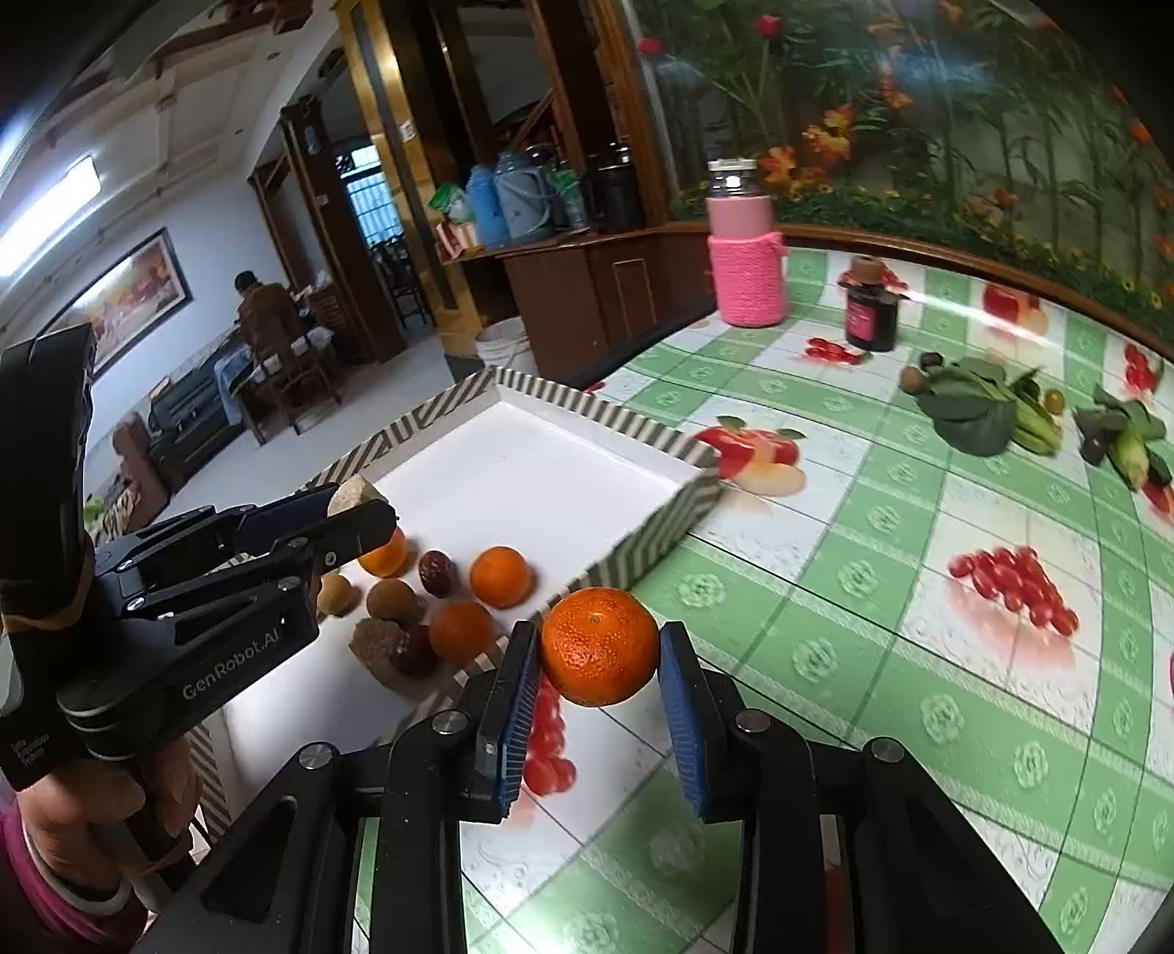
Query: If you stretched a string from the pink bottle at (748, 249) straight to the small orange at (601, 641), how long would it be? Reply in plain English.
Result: ~16.9 in
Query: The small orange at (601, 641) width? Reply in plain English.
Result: Just about 1.2 in.
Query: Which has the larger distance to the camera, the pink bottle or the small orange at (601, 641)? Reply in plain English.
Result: The pink bottle is further.
